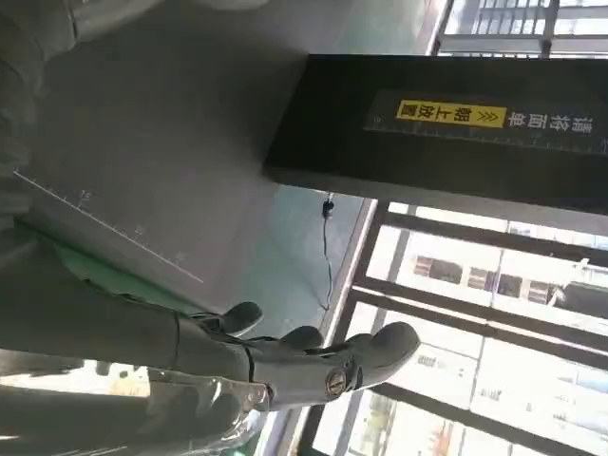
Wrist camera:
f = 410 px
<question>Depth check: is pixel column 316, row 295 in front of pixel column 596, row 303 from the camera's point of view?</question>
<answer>Yes.</answer>
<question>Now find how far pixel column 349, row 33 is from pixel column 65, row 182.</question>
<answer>It comes to 40.9 centimetres.</answer>
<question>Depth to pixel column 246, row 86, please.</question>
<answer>It's 36.4 centimetres away.</answer>
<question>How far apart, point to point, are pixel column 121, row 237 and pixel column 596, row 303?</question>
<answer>About 324.6 centimetres apart.</answer>
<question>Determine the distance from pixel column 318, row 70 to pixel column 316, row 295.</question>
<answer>They're about 33.0 centimetres apart.</answer>
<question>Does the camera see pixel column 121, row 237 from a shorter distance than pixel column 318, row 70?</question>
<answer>Yes.</answer>
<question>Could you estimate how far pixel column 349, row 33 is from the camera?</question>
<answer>Maybe 52.1 centimetres.</answer>
